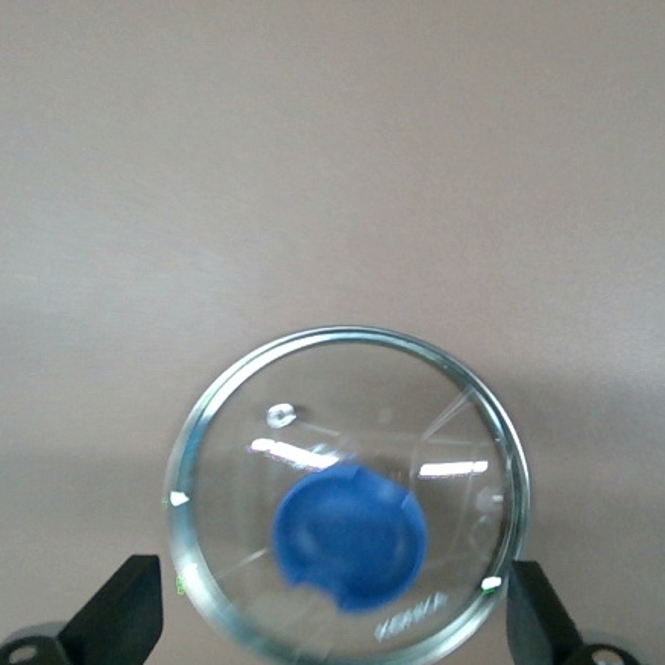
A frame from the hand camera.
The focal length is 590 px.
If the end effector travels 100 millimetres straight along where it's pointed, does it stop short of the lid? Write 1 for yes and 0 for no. 0
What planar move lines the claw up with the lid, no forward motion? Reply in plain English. 1 millimetre right and 18 millimetres up.
